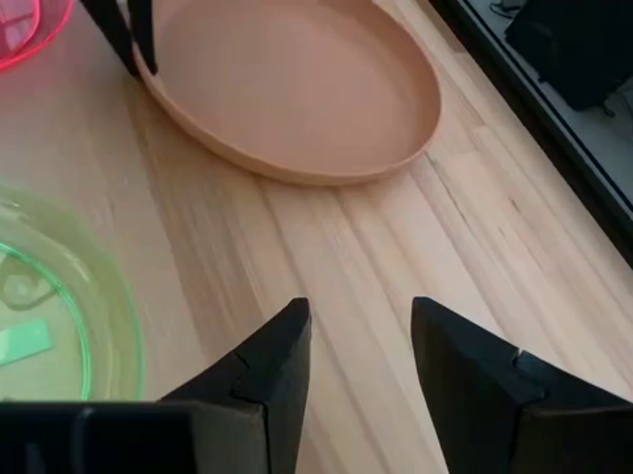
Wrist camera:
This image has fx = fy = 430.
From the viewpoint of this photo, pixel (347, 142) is 25.4 centimeters away.
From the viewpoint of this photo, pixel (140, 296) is 17.1 centimeters away.
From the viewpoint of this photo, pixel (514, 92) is 32.9 centimeters away.
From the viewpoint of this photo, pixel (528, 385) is 6.2 centimeters away.
